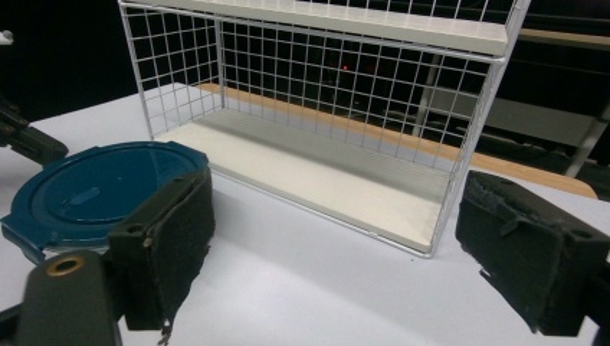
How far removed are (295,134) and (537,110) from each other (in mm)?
1512

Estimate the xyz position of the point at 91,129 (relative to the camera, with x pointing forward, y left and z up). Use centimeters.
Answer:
(49.2, 33.8, 6.9)

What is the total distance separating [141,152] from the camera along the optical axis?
0.307 m

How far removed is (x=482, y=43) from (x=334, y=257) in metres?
0.211

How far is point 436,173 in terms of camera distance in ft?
1.360

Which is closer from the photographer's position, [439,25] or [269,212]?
[439,25]

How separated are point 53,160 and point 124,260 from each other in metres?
0.327

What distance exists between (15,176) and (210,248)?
277 mm

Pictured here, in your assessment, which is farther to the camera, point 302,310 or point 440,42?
point 302,310

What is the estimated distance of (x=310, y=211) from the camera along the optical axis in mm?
353

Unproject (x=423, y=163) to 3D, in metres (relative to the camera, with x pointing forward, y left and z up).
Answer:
(0.451, -0.172, 0.013)

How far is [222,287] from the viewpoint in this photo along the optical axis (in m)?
0.263

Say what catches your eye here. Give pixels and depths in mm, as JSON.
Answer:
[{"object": "dark teal clip-on lid", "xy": [101, 191], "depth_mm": 252}]

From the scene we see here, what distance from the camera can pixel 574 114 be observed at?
1417 mm

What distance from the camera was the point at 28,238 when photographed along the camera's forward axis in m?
0.207

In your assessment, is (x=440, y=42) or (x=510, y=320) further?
(x=510, y=320)

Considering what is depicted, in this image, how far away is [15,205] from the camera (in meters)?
0.233

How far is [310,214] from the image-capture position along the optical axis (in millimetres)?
353
